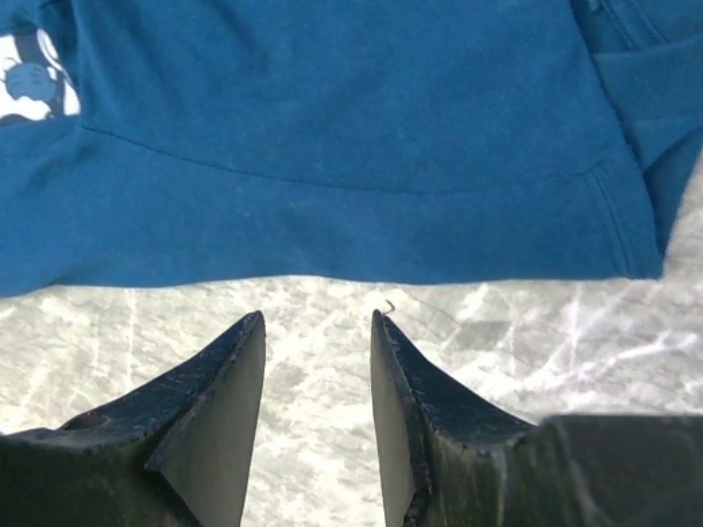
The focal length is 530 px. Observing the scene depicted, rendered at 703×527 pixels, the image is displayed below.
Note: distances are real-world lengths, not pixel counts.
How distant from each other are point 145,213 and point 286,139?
0.08m

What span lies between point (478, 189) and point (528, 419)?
10.3 cm

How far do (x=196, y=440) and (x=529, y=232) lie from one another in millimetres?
152

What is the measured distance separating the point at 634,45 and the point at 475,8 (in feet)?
0.18

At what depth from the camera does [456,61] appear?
19.1 centimetres

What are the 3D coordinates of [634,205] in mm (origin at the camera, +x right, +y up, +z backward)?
(96, 20, -181)

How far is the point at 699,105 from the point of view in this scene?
0.571ft

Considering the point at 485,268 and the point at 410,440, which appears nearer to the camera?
the point at 410,440

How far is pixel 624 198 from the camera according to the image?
0.596 ft

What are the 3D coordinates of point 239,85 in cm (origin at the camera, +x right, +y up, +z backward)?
(-4.6, 7.3, -21.6)

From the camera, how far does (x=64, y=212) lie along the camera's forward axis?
0.26 metres

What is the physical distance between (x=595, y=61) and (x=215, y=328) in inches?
7.82

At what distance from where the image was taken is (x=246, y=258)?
0.24 m

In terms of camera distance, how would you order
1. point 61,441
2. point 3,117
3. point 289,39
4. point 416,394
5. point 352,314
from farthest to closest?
point 3,117, point 352,314, point 289,39, point 416,394, point 61,441

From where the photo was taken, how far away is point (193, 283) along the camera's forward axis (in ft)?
0.84

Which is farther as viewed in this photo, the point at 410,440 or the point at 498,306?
the point at 498,306

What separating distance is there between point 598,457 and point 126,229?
24.7cm

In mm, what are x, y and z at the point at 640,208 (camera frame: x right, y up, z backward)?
(97, 19, -180)

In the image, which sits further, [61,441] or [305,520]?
[305,520]

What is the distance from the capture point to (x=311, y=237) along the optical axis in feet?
0.73

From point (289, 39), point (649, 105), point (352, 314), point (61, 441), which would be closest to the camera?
point (61, 441)

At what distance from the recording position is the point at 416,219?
209mm

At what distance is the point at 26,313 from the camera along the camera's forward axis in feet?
0.98
